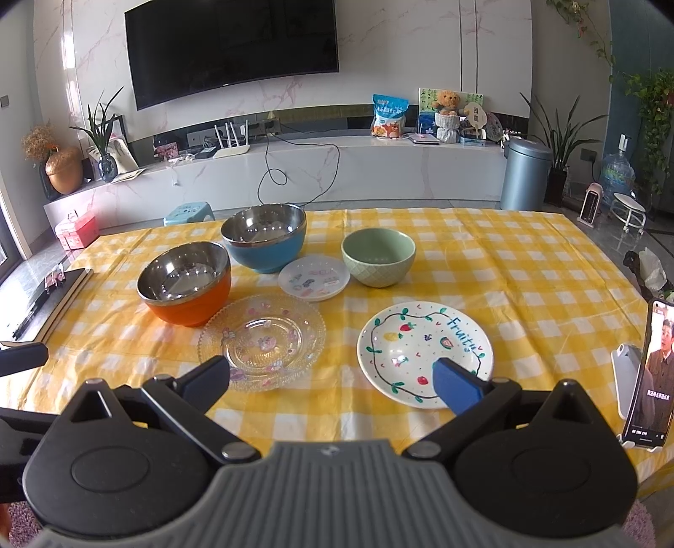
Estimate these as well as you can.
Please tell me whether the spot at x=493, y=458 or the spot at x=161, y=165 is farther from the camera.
spot at x=161, y=165
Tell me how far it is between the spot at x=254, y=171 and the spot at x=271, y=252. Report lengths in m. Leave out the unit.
1.3
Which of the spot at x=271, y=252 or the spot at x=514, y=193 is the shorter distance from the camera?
spot at x=271, y=252
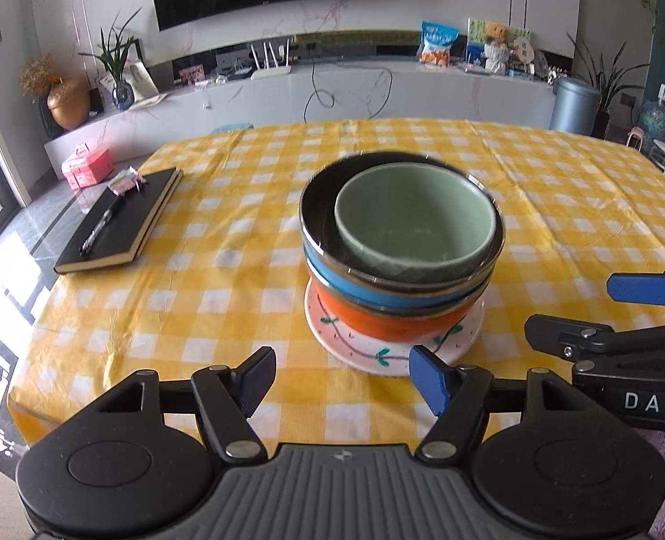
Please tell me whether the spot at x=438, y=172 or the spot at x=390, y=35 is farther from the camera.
spot at x=390, y=35
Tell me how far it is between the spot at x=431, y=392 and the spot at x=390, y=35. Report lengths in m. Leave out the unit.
1.9
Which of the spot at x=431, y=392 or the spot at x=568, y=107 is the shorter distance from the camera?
spot at x=431, y=392
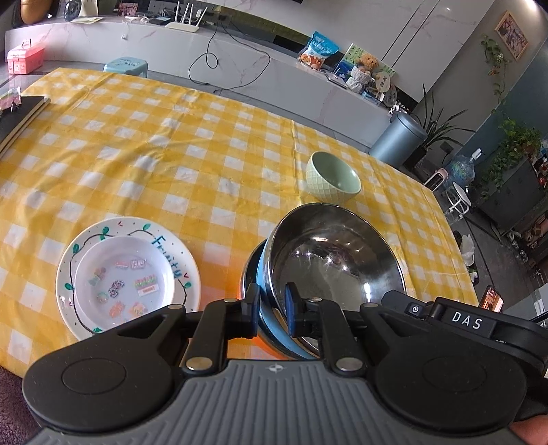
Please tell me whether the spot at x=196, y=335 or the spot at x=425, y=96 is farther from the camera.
spot at x=425, y=96
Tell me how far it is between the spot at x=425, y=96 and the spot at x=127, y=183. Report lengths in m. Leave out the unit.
2.1
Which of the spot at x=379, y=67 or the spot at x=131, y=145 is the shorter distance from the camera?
spot at x=131, y=145
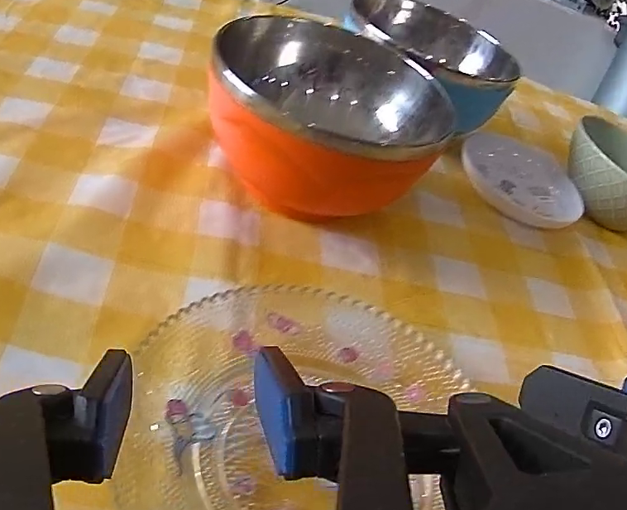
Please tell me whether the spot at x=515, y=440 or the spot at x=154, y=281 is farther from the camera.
spot at x=154, y=281
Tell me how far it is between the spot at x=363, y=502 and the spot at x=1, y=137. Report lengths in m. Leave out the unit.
0.3
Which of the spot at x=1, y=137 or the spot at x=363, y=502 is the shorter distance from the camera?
spot at x=363, y=502
